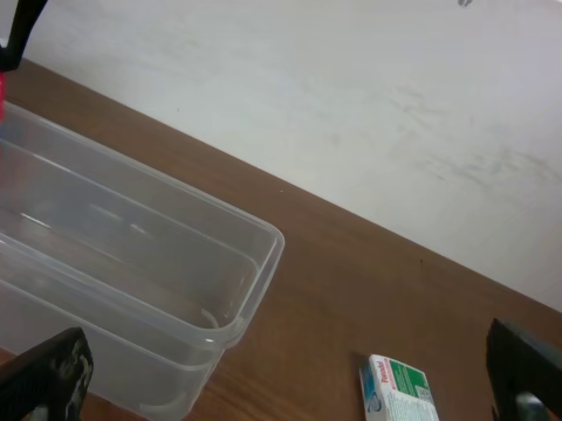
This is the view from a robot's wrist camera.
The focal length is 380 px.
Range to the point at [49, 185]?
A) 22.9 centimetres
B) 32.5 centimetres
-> B
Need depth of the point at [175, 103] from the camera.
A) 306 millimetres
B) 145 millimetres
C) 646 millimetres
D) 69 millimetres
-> C
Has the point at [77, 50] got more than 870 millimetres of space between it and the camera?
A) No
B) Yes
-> A
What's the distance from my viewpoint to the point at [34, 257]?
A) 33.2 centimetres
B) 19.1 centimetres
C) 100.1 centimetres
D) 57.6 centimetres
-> B
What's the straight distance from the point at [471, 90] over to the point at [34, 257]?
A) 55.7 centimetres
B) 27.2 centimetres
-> A
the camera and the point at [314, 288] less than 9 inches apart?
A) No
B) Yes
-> A
